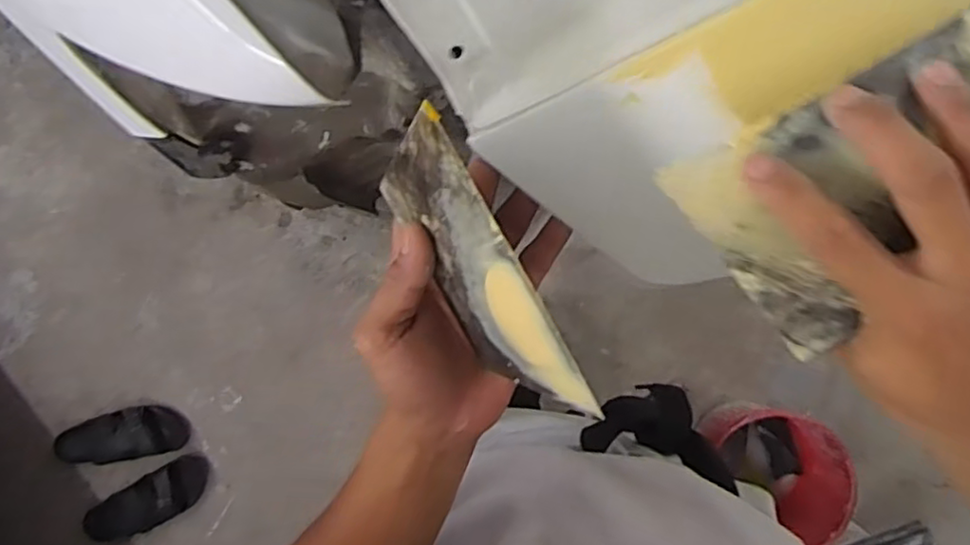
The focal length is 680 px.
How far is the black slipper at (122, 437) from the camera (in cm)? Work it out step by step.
Edges: (53, 449), (189, 421)
Physical span across the line of sight ≈ 31.4 cm
Span in pixels = sqrt((189 - 53)^2 + (449 - 421)^2) = 139 px
Depth = focal length * physical span / span in pixels = 680 * 31.4 / 139 = 153.6 cm
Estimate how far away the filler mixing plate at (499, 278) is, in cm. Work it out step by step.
Edges: (423, 101), (600, 419)
Physical span across the line of sight ≈ 16.7 cm
Span in pixels = sqrt((600 - 423)^2 + (419 - 101)^2) = 364 px
Depth = focal length * physical span / span in pixels = 680 * 16.7 / 364 = 31.2 cm
